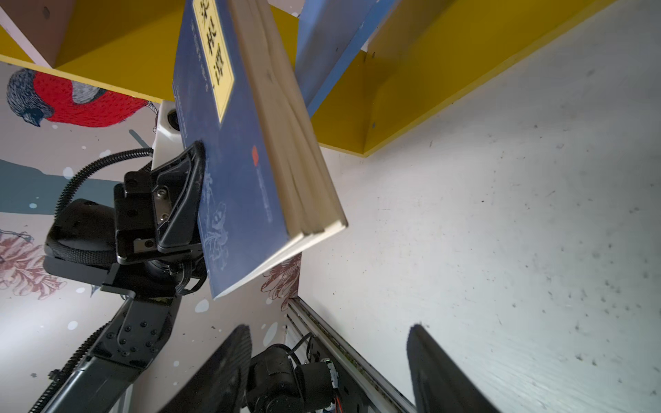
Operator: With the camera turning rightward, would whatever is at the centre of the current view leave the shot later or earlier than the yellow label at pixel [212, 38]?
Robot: Later
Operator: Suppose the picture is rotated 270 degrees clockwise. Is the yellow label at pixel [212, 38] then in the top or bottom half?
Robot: Bottom
